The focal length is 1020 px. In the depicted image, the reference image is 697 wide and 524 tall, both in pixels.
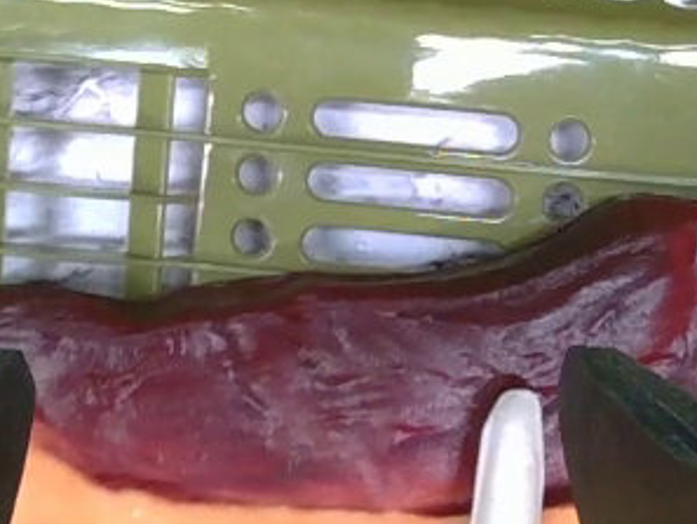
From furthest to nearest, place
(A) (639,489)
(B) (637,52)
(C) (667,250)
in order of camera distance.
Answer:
(B) (637,52)
(C) (667,250)
(A) (639,489)

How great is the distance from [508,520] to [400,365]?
41mm

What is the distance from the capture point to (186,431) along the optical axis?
234 millimetres

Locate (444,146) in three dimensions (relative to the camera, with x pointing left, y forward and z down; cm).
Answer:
(-2.4, 25.4, -2.9)

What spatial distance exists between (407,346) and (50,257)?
3.72 inches

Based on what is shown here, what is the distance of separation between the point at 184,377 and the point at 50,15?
0.096 meters

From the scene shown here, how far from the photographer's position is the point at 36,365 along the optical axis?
23.0 cm

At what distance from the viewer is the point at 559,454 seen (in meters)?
0.226

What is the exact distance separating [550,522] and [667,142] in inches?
3.82

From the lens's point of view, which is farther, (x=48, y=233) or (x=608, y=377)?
(x=48, y=233)

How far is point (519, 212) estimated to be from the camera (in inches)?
10.02

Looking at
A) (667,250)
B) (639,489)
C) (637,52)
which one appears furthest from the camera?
(637,52)

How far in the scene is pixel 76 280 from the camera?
0.846ft

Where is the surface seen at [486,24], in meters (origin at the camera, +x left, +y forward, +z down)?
(-0.034, 0.249, -0.058)

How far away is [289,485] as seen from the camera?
23.4cm

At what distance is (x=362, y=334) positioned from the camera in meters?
0.233

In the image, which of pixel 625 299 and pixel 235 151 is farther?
pixel 235 151

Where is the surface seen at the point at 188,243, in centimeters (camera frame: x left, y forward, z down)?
(4.0, 25.7, -0.5)

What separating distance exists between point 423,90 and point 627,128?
5.1 cm

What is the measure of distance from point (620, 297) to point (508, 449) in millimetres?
43

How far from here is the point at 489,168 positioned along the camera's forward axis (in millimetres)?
254

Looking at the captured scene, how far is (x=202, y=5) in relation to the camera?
248 mm
